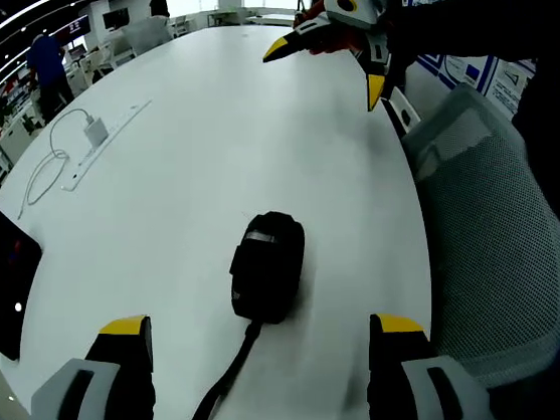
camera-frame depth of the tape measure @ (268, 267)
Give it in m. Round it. 0.13 meters
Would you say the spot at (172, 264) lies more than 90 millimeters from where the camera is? Yep
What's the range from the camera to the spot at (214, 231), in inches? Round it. 9 inches
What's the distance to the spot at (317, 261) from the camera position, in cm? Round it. 22 centimeters
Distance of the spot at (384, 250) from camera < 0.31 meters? Yep
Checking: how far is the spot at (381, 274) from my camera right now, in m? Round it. 0.22 meters
